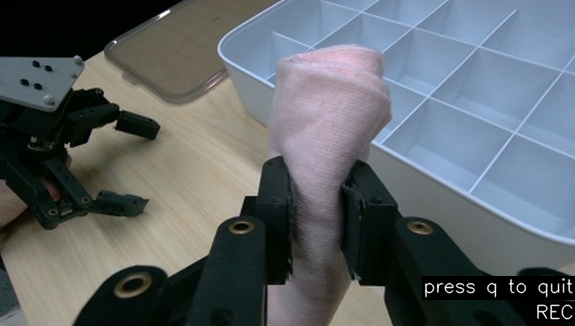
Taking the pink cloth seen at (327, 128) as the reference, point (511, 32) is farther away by 0.208 m.
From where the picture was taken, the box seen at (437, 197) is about 0.166 m away.
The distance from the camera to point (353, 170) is 0.089 m.
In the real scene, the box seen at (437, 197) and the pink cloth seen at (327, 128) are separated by 0.115 m, point to point.
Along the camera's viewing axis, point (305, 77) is 0.082 m out.
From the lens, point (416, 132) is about 0.247 m away.
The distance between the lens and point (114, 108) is 0.294 m.
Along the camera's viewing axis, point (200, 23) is 0.469 m out.
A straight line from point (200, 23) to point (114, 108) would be 0.244 m long.
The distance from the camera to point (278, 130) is 0.094 m.
